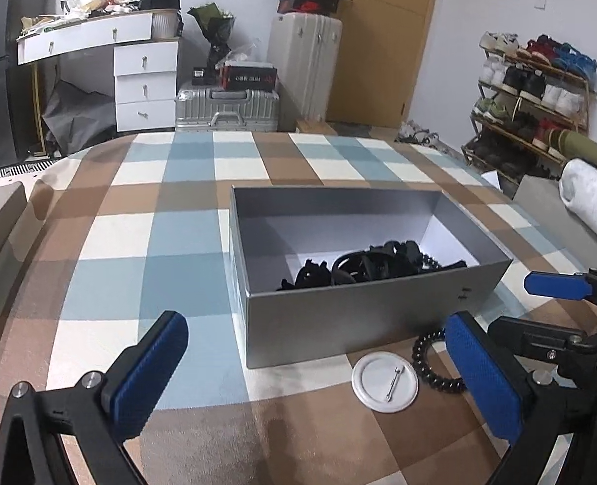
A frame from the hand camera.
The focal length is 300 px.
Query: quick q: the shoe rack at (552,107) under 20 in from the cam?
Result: no
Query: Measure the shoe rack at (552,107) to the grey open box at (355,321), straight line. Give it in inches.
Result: roughly 58.3 in
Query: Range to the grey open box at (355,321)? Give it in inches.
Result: 6.2 in.
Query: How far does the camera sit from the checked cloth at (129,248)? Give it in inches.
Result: The camera is 8.8 in from the checked cloth at (129,248).
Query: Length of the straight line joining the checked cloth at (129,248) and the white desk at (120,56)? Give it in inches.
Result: Somewhere around 56.4 in.
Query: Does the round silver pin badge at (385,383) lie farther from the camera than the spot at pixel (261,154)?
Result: no
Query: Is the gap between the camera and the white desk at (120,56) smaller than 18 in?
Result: no
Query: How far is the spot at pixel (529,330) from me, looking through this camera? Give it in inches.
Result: Roughly 4.3 in from the viewpoint.
